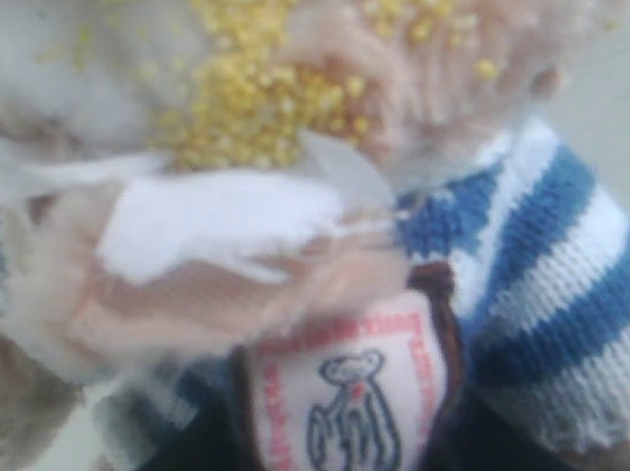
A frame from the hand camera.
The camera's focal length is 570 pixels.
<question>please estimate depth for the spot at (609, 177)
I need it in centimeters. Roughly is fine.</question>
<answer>21 centimeters.</answer>
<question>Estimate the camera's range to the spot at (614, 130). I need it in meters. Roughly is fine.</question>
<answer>0.20 meters.</answer>
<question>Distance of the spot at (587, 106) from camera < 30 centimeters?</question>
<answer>Yep.</answer>
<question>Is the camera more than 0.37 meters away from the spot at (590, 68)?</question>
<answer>Nope.</answer>
